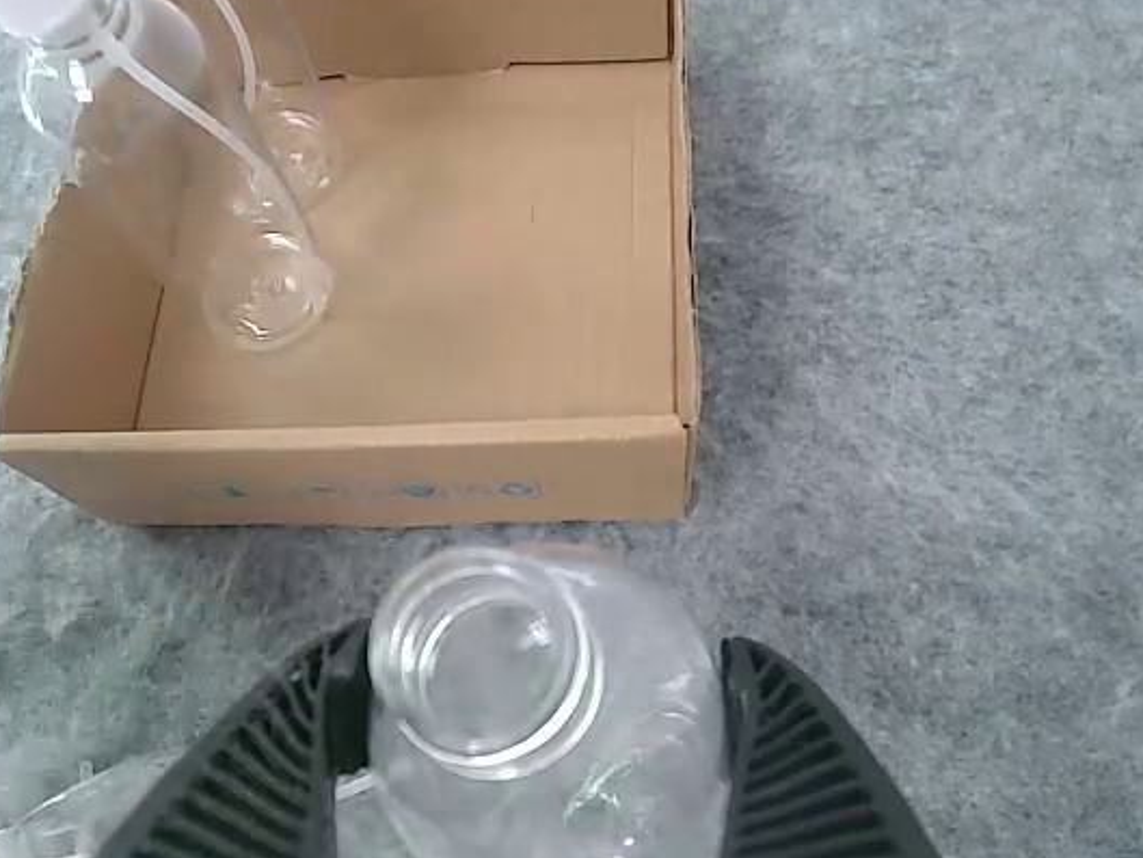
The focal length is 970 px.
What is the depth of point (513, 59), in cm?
37.6
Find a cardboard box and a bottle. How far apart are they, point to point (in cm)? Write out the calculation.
Cardboard box: at (495, 370), depth ≈ 34.4 cm
Bottle: at (549, 727), depth ≈ 12.7 cm
Offset across the image ≈ 7.8 cm
Depth offset = 34.4 - 12.7 = 21.7 cm
Straight-line distance = √(offset across the image² + depth offset²) = √(7.8² + 21.7²) = 23.1 cm
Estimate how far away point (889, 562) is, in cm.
30.2
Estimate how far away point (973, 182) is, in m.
0.35
